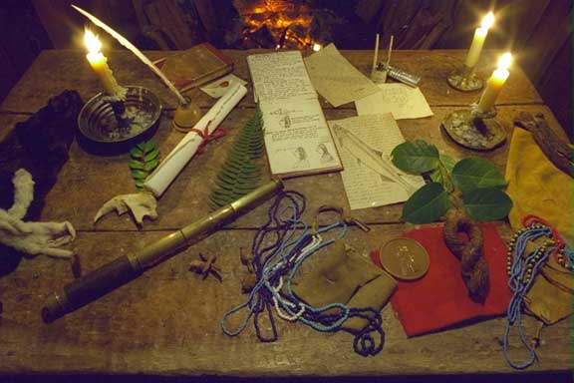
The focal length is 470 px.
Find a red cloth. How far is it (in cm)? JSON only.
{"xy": [448, 285], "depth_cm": 76.5}
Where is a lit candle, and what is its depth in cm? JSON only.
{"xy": [101, 65], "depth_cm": 83.3}
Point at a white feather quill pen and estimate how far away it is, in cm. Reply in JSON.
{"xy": [133, 50], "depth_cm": 89.2}
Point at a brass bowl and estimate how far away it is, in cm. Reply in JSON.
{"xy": [110, 126], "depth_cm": 93.1}
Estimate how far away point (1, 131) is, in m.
0.95
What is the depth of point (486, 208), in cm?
80.8
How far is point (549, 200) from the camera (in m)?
0.85
